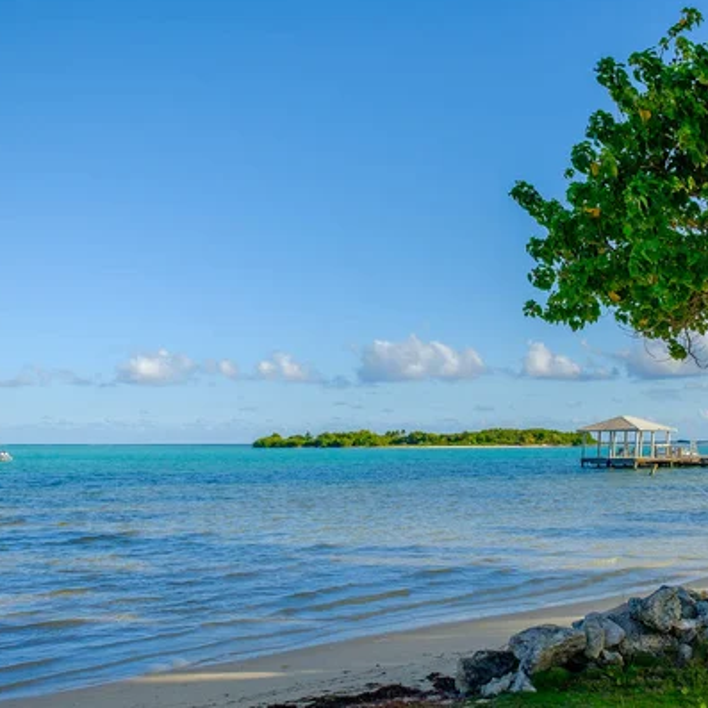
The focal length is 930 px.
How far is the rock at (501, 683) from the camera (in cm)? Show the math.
Endpoints: (481, 695), (522, 672)
Actual size ≈ 41.3 cm
Size in the image = √((522 − 481)² + (695 − 672)²) = 47 px
Distance from the camera = focal length × actual size / size in the image = 930 × 41.3 / 47 = 817.2 cm
